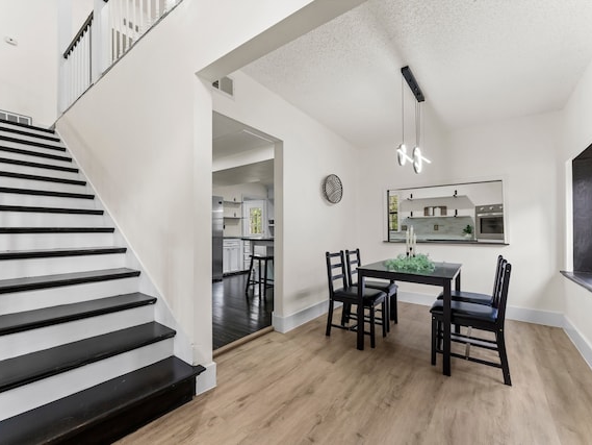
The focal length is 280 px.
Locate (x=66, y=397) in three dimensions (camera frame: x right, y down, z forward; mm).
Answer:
(-1273, 966, 1494)

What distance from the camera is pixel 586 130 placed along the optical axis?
263 centimetres

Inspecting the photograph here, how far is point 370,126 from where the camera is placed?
13.1 feet

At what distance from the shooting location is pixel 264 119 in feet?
9.80

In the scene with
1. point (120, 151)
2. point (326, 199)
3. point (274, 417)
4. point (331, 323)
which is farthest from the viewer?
point (326, 199)

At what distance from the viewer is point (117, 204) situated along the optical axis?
8.72 ft

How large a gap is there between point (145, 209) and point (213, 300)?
2370 millimetres

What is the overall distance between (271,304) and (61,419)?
2.88m

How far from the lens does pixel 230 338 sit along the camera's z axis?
2865 millimetres

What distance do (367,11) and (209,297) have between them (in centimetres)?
231

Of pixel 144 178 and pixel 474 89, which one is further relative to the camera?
pixel 474 89

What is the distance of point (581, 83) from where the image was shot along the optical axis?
9.16 ft

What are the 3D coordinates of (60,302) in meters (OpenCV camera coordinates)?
(-1.64, 0.56, 1.88)

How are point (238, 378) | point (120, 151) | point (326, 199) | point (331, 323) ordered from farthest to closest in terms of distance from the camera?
1. point (326, 199)
2. point (331, 323)
3. point (120, 151)
4. point (238, 378)

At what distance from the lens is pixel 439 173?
421 centimetres

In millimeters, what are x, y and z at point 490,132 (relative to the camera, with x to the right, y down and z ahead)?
(2609, -1205, 3871)

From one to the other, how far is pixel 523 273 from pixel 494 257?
13.5 inches

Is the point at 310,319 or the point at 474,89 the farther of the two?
the point at 310,319

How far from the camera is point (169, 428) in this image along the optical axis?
5.22 feet

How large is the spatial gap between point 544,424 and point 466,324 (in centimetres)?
70

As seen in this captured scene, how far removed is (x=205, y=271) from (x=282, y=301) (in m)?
1.38

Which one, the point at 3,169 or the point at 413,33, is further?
the point at 3,169

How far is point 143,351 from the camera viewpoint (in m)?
1.83
